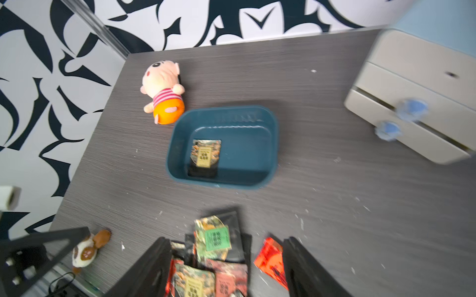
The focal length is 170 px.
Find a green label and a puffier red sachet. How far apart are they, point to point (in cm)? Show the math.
Green label: at (217, 236), depth ≈ 32.6 cm
Puffier red sachet: at (268, 261), depth ≈ 30.2 cm
Gap in the image plane ≈ 10.0 cm
Depth gap = 32.6 - 30.2 = 2.4 cm
Distance = sqrt(gap in the image plane^2 + depth gap^2) = sqrt(10.0^2 + 2.4^2) = 10.3 cm
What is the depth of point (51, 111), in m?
0.553
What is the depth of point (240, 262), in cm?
30.6
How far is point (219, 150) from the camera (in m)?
0.413
